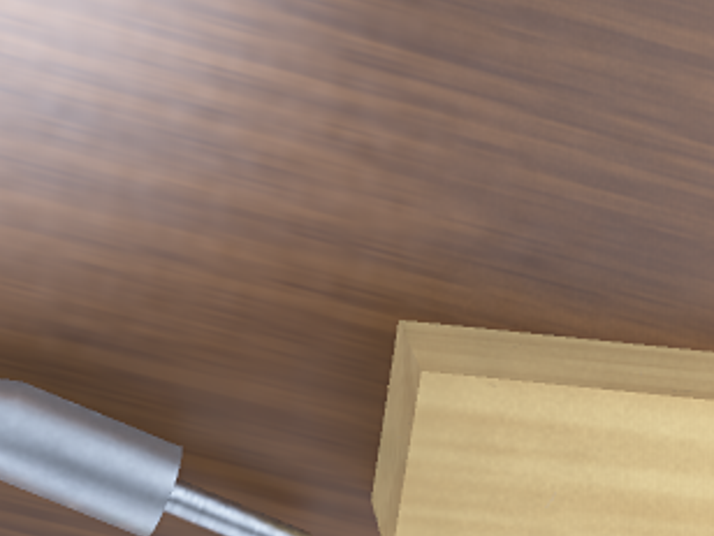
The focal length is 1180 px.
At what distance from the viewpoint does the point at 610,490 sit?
12.7 centimetres

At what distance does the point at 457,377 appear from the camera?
0.121 meters

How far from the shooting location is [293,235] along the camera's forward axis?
131mm

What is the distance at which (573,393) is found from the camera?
4.85 inches

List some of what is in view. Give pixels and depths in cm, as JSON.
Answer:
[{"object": "plug", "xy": [93, 465], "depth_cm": 12.5}, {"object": "block", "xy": [613, 465], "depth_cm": 12.6}]

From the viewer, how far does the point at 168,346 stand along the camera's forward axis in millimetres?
133

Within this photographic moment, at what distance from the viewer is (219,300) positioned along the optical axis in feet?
0.432
